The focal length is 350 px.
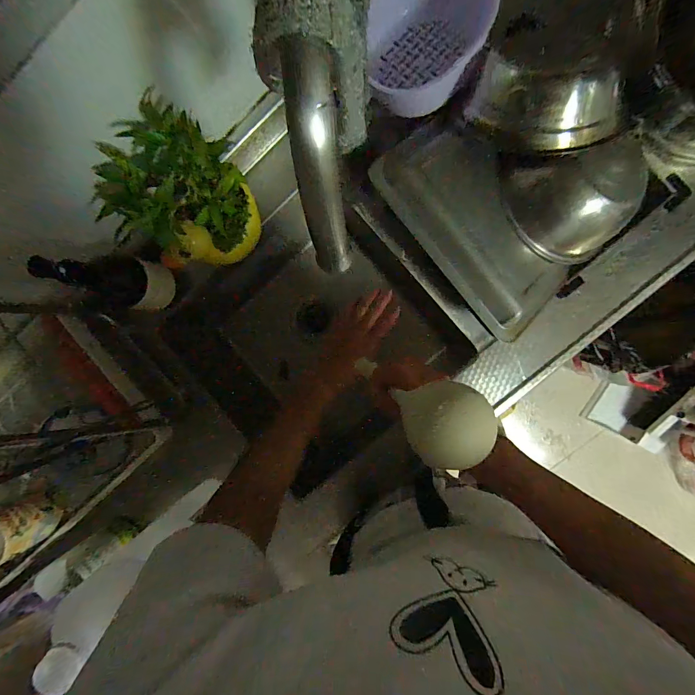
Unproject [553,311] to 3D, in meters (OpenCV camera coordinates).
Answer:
(0.309, -0.054, 0.525)

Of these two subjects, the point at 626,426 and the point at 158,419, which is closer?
the point at 158,419

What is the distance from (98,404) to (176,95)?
0.410m

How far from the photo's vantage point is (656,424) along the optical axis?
1.189 m

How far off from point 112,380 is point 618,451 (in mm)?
1546

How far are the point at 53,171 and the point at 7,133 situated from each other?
0.057 metres

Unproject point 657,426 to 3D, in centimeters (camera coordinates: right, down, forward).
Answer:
(104.4, 26.6, 118.1)

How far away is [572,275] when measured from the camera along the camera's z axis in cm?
51.0

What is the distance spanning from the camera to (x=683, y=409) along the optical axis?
1114 mm

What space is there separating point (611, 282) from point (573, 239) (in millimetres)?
120

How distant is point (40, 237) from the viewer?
40.5 cm

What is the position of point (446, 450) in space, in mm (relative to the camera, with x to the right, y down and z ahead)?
(80, 83, 282)

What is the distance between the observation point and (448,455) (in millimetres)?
281

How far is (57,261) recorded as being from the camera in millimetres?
426

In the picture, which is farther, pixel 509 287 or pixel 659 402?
pixel 659 402

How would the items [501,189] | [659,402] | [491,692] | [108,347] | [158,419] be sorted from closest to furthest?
[491,692], [501,189], [108,347], [158,419], [659,402]

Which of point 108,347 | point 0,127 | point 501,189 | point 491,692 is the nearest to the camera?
point 491,692

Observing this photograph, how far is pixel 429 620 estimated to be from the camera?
0.684 ft

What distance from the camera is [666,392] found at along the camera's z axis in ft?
3.763

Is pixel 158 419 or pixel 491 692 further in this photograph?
pixel 158 419

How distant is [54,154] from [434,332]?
1.750 feet

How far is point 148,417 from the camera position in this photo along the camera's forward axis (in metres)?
0.565

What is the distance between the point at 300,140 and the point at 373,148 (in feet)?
1.258
